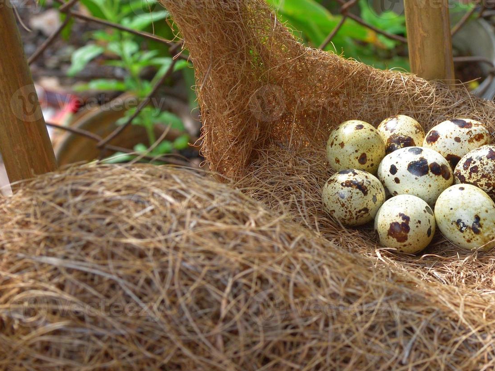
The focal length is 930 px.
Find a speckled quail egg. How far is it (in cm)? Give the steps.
Location: (416, 173)
Endpoints: (379, 167), (453, 179)
Apparent size = √((453 − 379)² + (179 − 167)²) = 75 px
Real size ≈ 3.3 cm
Depth = focal length × real size / apparent size = 930 × 3.3 / 75 = 40.9 cm
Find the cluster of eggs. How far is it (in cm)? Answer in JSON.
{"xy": [420, 182], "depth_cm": 40.2}
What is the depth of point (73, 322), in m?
0.295
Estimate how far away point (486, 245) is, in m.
0.385
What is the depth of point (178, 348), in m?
0.297
